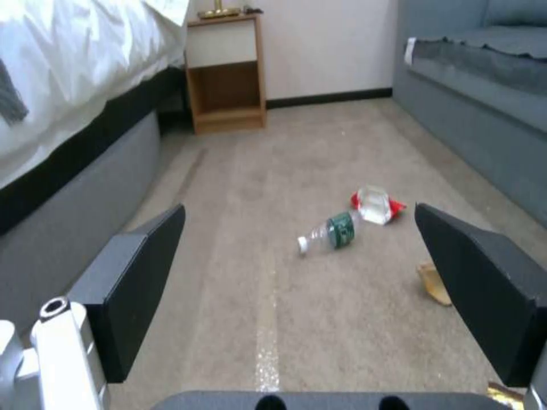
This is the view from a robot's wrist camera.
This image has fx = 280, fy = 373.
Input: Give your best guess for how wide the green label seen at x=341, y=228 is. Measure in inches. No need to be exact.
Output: I'd say 3 inches.
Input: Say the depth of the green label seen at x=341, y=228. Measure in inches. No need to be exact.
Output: Depth: 28 inches.
